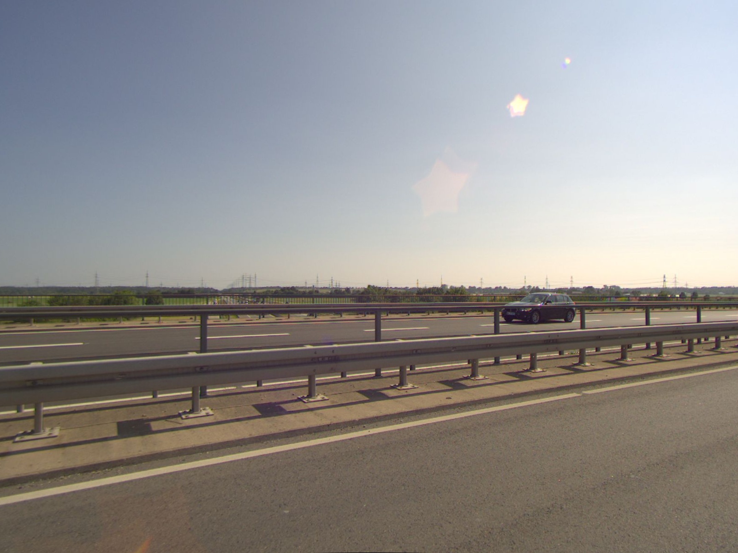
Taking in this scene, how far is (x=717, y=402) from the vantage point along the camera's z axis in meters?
5.81

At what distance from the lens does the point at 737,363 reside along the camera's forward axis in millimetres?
8837

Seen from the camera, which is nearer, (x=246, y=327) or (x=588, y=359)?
(x=588, y=359)

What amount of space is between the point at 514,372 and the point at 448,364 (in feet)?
3.48

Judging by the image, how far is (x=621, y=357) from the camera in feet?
28.5

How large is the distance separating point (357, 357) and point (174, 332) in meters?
11.0

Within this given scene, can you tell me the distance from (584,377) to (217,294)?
16298 mm

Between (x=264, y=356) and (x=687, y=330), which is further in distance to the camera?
(x=687, y=330)

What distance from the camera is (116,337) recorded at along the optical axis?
13.0 metres

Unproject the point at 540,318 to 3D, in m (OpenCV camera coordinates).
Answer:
(8.59, 2.03, 22.61)

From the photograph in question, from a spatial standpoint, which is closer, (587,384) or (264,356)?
(264,356)

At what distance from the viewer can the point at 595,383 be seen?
6.76 m

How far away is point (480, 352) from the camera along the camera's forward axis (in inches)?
252

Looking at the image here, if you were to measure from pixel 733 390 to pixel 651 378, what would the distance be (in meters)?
1.09

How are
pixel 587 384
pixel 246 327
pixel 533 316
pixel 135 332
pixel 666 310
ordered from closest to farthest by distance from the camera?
pixel 587 384, pixel 135 332, pixel 246 327, pixel 533 316, pixel 666 310

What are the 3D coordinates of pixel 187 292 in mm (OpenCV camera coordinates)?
(-7594, 635, 19178)

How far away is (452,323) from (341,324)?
190 inches

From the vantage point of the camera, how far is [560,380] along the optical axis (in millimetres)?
6606

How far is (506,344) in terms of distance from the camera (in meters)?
6.70

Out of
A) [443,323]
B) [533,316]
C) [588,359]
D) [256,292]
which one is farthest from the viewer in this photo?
[533,316]

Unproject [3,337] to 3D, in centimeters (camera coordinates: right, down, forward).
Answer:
(-1028, 164, 1291)

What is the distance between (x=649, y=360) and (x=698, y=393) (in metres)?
2.25

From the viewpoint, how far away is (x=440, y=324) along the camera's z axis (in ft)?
61.5
